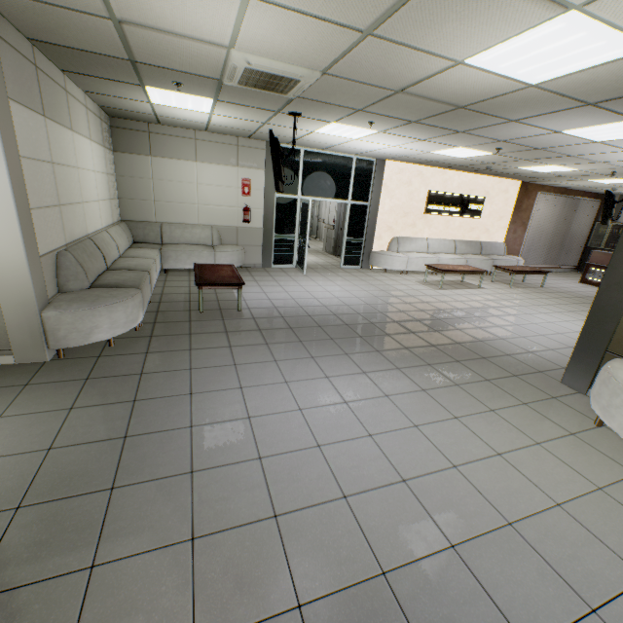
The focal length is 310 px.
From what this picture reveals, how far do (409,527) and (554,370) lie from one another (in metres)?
3.69

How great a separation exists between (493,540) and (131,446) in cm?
265

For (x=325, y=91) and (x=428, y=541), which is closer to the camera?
(x=428, y=541)

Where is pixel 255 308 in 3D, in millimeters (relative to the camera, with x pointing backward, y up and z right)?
(-5742, 63, -1032)

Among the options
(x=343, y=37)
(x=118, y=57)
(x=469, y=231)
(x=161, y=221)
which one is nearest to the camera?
(x=343, y=37)

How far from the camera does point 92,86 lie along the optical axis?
4723mm

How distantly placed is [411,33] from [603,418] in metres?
3.93

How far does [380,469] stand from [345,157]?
28.2 ft

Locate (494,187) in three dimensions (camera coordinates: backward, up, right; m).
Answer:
(-11.02, 4.39, 6.49)

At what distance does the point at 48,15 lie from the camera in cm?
278

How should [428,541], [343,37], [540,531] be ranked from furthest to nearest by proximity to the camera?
[343,37]
[540,531]
[428,541]

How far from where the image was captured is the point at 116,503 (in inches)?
78.8

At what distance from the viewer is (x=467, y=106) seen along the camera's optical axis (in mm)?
4109

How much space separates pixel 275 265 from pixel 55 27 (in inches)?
258

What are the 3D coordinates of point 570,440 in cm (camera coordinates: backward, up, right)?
(-298, -123, 248)

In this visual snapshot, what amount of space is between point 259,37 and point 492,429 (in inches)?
168

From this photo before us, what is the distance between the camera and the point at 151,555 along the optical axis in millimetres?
1739

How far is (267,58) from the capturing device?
10.7 ft

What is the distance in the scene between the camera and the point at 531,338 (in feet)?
18.1

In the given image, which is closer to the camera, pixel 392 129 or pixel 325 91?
pixel 325 91

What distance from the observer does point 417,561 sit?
1.83 meters

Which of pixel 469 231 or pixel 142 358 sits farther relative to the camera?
pixel 469 231

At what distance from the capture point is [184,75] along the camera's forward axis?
3.93 meters
